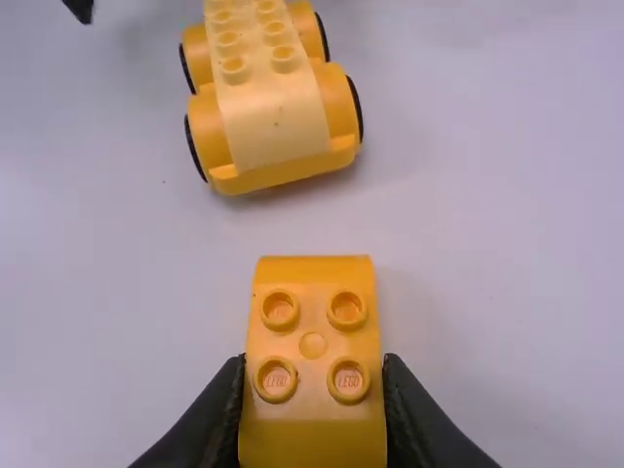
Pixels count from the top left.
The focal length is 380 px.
How far is the curved yellow block seen at (312, 327) from where the picture was taken? Tell me briefly.

That's 3.6 inches.

I need to know which is nearer the camera, pixel (8, 175) or pixel (425, 281). Tell me briefly.

Pixel (425, 281), by the look of it.

Pixel (175, 116) is how far from the camera? Tell me briefly.

Looks like 7.1 inches.

Kindly provide the distance between the curved yellow block seen at (312, 327) and pixel (341, 257). Tell me briefly.

I'd say 0.9 inches.

Assess if pixel (341, 257) is at a larger distance from the camera than pixel (604, 62). Yes or no?

No

Say which is more distant from the camera: pixel (266, 151) or pixel (149, 211). Tell me briefly.

Pixel (149, 211) is deeper.

what is distance between pixel (604, 62) and pixel (175, 116)
Tell me briefly.

I'd say 7.7 inches.

